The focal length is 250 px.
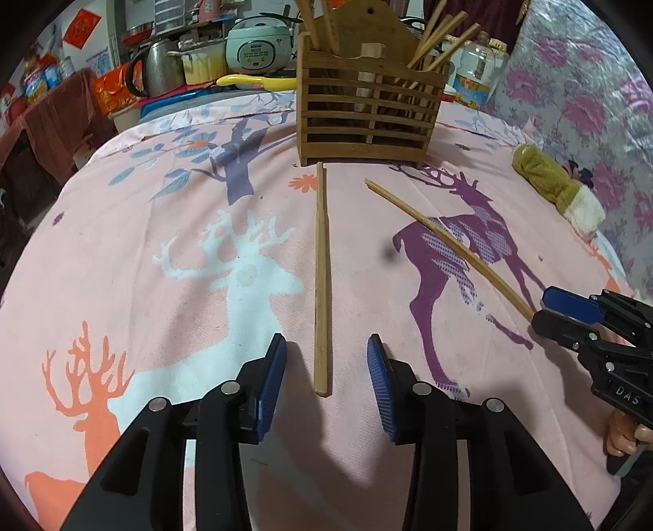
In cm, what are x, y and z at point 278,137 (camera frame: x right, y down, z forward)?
(-5.9, -17.0, 26.4)

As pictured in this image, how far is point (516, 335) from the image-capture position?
0.14m

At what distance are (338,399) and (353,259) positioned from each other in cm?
8.8

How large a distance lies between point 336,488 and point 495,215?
26.6cm

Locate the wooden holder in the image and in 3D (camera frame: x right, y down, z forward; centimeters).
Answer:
(369, 107), at (4.0, -16.2, 19.6)

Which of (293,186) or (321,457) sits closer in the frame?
(321,457)

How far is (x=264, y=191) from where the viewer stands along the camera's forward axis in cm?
19.7

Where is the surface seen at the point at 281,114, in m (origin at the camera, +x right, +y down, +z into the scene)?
(-0.070, -0.245, 0.316)

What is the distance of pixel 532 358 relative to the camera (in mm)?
128

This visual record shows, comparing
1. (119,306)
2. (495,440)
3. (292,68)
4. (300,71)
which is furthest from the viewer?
(292,68)

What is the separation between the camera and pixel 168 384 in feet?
0.34

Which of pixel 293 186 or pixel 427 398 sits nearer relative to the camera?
pixel 427 398

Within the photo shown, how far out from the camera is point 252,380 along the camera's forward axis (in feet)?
0.27

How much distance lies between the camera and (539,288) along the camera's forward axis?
6.49 inches

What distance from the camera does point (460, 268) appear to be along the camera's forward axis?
168 millimetres

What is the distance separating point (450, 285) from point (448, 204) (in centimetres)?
10.0

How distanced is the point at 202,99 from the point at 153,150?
0.36 metres

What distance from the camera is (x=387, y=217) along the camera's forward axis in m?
0.19
